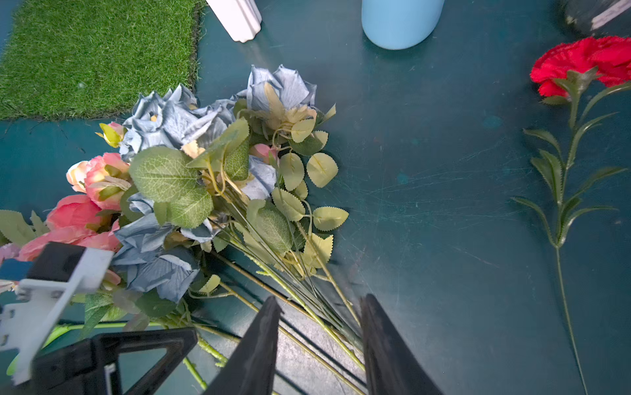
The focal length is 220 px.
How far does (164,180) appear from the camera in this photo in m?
0.16

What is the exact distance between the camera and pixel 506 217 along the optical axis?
237 mm

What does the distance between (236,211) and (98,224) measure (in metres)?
0.21

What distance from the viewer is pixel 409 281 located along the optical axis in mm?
242

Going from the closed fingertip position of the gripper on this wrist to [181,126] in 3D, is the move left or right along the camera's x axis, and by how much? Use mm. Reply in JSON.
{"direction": "left", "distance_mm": 101}

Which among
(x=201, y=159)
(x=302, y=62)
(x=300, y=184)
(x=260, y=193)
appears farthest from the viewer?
(x=302, y=62)

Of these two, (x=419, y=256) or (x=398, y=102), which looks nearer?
(x=419, y=256)

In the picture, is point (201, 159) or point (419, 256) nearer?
point (201, 159)

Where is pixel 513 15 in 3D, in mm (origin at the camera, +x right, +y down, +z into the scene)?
(256, -205, 282)

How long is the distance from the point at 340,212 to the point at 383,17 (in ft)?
0.73

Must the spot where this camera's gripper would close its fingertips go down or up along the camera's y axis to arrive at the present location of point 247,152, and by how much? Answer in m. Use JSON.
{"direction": "up", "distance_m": 0.078}

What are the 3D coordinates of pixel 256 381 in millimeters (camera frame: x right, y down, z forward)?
(-17, 53, 65)

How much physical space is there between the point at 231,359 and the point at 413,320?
0.739 ft

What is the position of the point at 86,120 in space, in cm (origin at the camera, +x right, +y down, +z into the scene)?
(-41.1, -10.9, 39.5)

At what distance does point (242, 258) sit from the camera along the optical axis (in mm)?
283

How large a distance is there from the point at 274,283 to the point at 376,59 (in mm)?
308

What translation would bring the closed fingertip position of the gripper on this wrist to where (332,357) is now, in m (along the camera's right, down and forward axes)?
(0.019, 0.123, 0.145)

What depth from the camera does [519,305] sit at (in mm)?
218

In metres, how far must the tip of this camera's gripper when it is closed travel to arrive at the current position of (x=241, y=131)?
0.13

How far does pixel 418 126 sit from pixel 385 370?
0.27 m

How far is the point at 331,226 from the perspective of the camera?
0.27 m

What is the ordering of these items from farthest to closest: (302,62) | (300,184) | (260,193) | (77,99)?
(77,99), (302,62), (300,184), (260,193)

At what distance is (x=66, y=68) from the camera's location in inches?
17.11

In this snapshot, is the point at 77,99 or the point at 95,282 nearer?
the point at 95,282

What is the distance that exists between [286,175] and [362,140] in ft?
0.35

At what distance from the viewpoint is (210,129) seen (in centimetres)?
16.8

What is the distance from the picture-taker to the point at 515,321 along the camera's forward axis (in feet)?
0.71
